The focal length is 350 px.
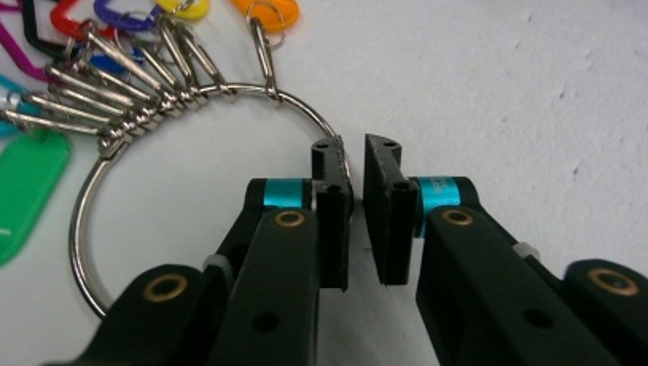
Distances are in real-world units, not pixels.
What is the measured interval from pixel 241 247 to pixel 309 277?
0.022 m

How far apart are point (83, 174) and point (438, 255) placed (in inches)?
4.42

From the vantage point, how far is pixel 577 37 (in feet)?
0.472

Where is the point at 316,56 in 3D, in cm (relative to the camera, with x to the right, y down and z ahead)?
(-0.3, -5.0, 13.7)

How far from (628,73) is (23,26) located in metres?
0.240

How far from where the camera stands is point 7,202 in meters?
0.106

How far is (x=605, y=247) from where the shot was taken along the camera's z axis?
4.08 inches

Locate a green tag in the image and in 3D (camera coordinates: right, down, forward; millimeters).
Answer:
[18,191], at (-96, 3, 107)

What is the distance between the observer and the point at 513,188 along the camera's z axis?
112 mm

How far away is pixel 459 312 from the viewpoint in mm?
60

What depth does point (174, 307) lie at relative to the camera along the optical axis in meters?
0.052

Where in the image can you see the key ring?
(78, 212)

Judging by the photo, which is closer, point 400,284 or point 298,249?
point 298,249

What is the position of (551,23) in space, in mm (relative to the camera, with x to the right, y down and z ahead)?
(98, -69, 148)

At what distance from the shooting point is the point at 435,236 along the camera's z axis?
69 millimetres

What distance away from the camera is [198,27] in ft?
0.465

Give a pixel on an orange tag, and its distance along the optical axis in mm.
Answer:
[266,10], 142 mm

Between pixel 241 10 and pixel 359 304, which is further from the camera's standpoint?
pixel 241 10

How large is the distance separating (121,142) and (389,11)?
0.118 m
